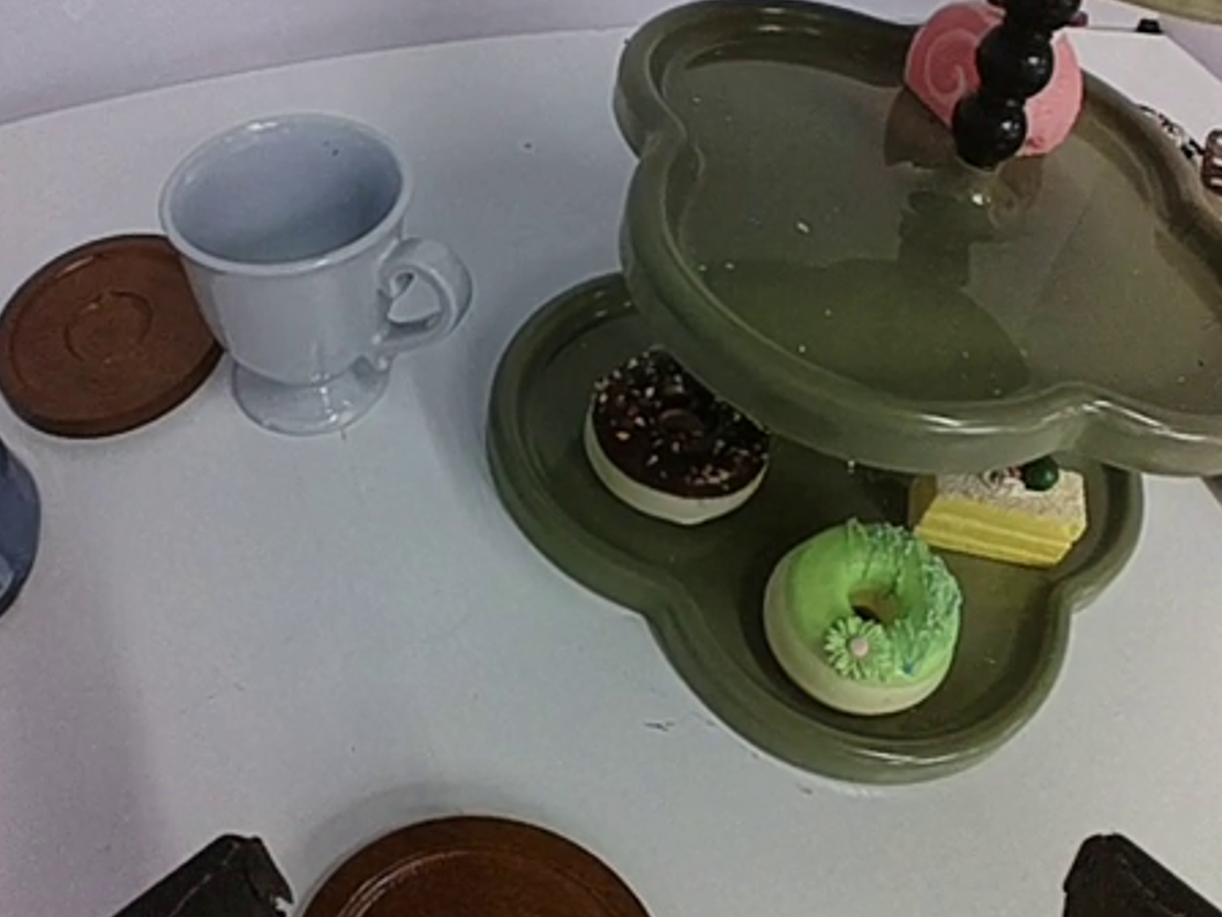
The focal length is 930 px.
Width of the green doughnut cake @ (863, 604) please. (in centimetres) 6.8 cm.
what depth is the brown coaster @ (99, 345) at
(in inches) 13.3 in.
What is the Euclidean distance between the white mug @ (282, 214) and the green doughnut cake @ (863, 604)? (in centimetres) 25.4 cm.
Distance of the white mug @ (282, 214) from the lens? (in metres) 0.317 m.
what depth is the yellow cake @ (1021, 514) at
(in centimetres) 33.4 cm.
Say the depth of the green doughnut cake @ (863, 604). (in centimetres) 31.6 cm.
